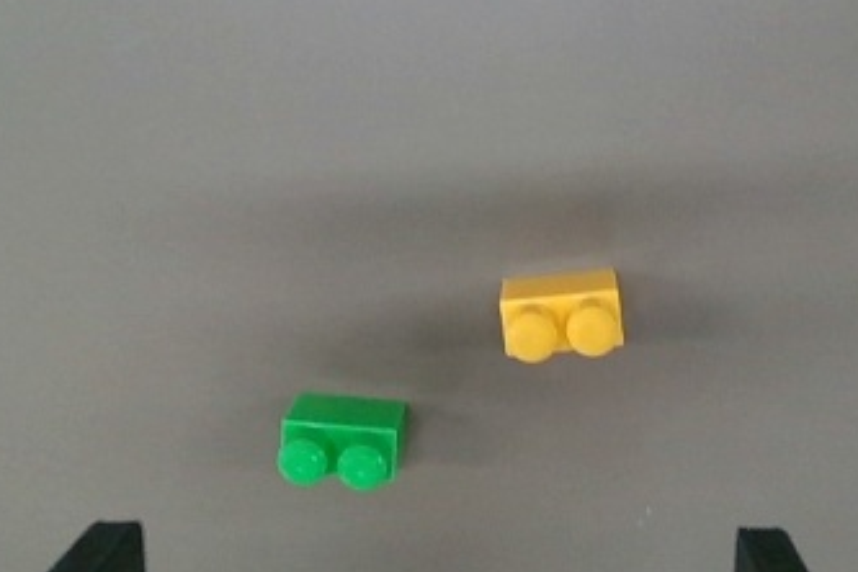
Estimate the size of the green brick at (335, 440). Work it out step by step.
Physical size ≈ 6.4 cm
Edge pixels: (282, 437), (403, 446)
Apparent size = √((403 − 282)² + (446 − 437)²) = 121 px
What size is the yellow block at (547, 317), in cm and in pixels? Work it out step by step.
Physical size ≈ 6.4 cm
Edge pixels: (500, 323), (622, 310)
Apparent size = √((622 − 500)² + (323 − 310)²) = 123 px
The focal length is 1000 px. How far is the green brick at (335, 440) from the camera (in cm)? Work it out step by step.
Distance from the camera = focal length × physical size / apparent size = 1000 × 6.4 / 121 = 52.9 cm
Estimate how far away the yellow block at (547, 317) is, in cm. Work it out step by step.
Distance from the camera = focal length × physical size / apparent size = 1000 × 6.4 / 123 = 52.0 cm
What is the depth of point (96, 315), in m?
0.564
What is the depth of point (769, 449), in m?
0.574
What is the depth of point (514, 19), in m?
0.518
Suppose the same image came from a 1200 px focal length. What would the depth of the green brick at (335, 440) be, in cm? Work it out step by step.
Distance from the camera = focal length × physical size / apparent size = 1200 × 6.4 / 121 = 63.5 cm
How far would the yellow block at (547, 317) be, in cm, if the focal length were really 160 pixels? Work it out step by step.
Distance from the camera = focal length × physical size / apparent size = 160 × 6.4 / 123 = 8.3 cm
